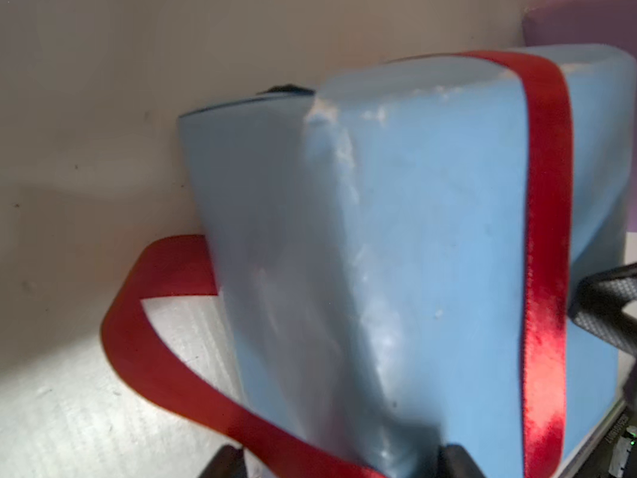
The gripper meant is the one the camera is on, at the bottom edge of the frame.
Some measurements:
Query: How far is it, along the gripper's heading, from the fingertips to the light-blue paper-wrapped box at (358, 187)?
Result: About 0.7 cm
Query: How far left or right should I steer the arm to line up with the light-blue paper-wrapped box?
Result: 0.3 cm to the right
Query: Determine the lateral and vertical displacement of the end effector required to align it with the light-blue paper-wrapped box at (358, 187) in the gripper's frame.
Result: 0.3 cm to the right, then 6.3 cm up
